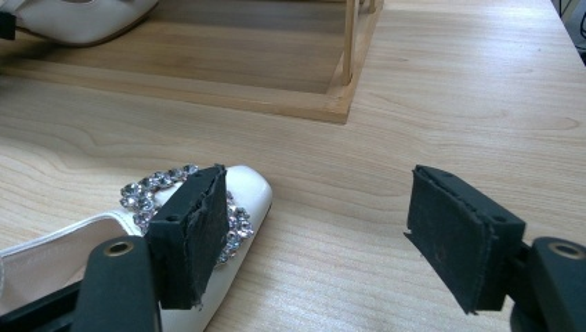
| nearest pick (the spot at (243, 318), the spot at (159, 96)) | the spot at (243, 318) |
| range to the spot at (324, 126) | 219 millimetres |
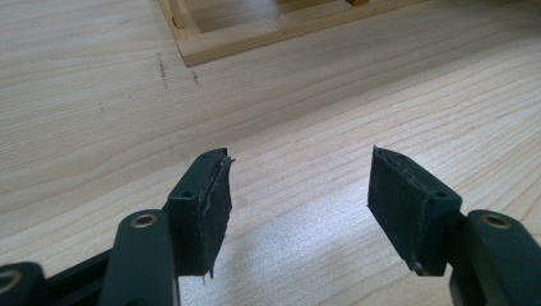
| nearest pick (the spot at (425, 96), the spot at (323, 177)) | the spot at (323, 177) |
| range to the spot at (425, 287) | 120 millimetres |
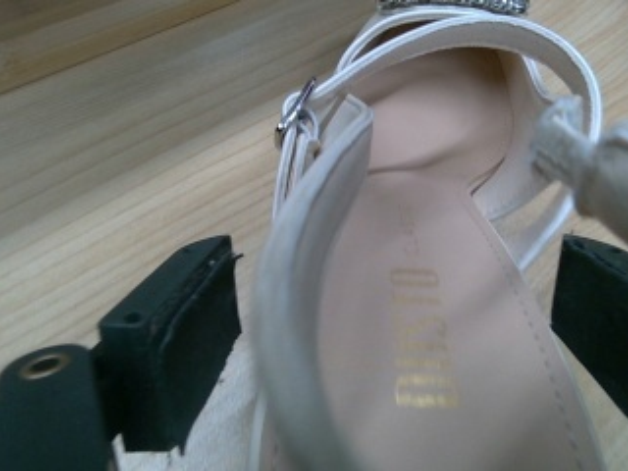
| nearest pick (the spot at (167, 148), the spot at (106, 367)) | the spot at (106, 367) |
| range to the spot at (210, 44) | 213 millimetres |
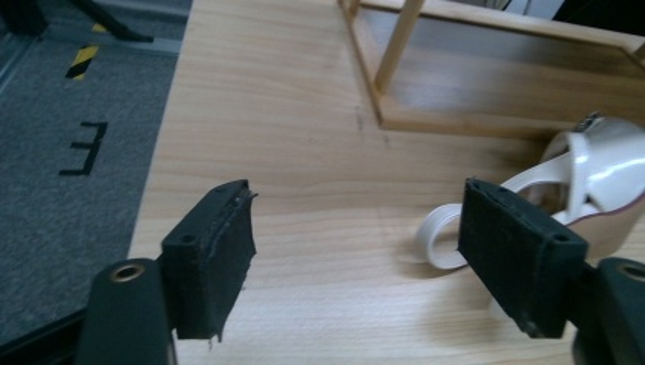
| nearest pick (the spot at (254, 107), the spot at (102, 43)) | the spot at (254, 107) |
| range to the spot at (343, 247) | 202 millimetres |
